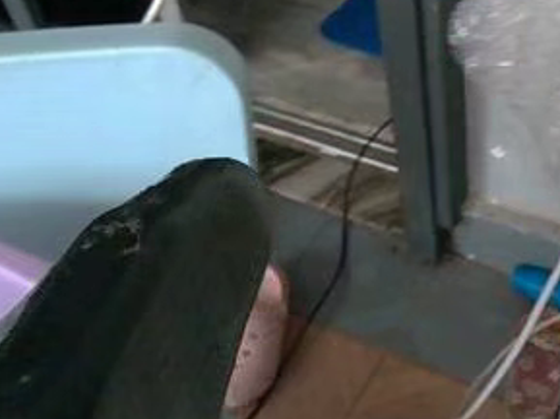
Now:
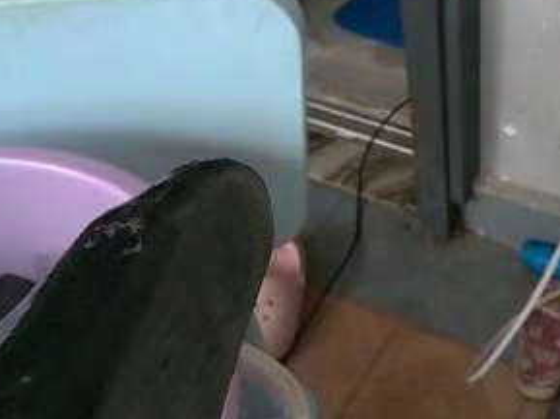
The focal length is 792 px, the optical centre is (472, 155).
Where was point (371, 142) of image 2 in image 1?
[357, 160]
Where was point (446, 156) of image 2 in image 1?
[432, 179]
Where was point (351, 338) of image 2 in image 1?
[335, 371]
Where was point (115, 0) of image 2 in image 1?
[33, 61]
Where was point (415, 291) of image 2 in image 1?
[402, 320]
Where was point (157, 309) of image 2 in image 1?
on the gripper
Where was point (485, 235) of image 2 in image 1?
[475, 260]
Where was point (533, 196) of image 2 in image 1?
[524, 220]
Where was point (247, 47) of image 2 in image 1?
[184, 107]
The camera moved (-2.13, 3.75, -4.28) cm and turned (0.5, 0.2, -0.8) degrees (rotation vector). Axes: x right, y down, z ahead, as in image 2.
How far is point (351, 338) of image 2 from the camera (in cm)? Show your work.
In image 1: (335, 371)
Lens distortion: small
With the camera's turn undone = (335, 371) rotated by (-0.5, -0.2, 0.8) degrees = (329, 377)
Disparity in y = 377 - 338 = 39 px
Pixels from centre = 377 - 155 = 222 px
Depth = (focal length × move down - pixels from centre × move ahead) / disparity = (792 × 3.75 - 222 × (-4.28)) / 39 = (2970 - (-950.16)) / 39 = 3920.16 / 39 = 100.5 cm
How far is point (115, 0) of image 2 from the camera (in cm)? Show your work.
In image 1: (33, 61)
Lens distortion: small
With the camera's turn undone = (33, 61) rotated by (-0.5, -0.2, 0.8) degrees = (31, 62)
Disparity in x = 31 - 115 = -84 px
Pixels from centre = 31 - 472 = -441 px
Depth = (focal length × move right - pixels from centre × move ahead) / disparity = (792 × (-2.13) - (-441) × (-4.28)) / (-84) = (-1686.96 - 1887.48) / (-84) = -3574.44 / (-84) = 42.6 cm
